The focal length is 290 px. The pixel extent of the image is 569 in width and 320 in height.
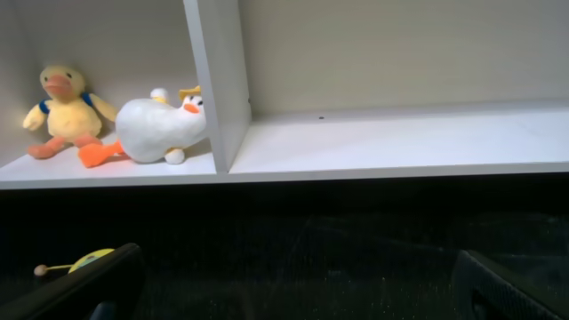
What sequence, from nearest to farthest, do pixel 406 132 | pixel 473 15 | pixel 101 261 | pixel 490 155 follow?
pixel 101 261 < pixel 490 155 < pixel 406 132 < pixel 473 15

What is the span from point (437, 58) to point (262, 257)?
393 mm

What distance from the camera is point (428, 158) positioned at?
0.318 metres

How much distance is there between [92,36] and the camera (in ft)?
1.384

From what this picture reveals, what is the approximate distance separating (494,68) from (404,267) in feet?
1.187

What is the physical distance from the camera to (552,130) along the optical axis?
364 millimetres

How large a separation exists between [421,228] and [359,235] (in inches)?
2.97

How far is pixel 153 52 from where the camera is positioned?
432 millimetres

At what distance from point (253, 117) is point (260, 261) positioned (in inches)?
9.45

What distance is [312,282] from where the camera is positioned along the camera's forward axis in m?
0.293

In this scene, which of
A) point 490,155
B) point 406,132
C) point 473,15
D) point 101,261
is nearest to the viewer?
point 101,261

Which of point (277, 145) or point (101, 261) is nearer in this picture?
point (101, 261)

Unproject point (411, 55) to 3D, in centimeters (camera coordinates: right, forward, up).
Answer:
(19.7, 44.4, 16.4)

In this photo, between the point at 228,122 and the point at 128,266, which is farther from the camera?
the point at 228,122

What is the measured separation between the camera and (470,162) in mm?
307

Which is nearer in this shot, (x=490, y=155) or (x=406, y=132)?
(x=490, y=155)

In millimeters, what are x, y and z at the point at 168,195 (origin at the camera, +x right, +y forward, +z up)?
(-176, 447, -50)

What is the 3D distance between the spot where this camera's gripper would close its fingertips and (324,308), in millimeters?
201

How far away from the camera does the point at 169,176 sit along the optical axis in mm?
327

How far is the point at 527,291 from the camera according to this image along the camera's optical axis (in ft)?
0.214

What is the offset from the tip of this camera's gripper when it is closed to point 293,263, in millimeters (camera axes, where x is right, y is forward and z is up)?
(11, 215, -79)

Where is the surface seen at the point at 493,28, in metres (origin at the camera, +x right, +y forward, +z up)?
(0.311, 0.426, 0.199)

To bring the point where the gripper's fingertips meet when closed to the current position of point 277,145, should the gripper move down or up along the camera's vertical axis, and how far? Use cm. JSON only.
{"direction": "up", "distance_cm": 5.3}

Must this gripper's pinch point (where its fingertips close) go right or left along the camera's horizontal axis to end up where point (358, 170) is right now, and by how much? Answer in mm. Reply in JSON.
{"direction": "right", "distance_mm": 80}

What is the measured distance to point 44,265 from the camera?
34.1cm

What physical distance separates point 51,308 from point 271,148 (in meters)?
0.308

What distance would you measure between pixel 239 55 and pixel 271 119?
11.0cm
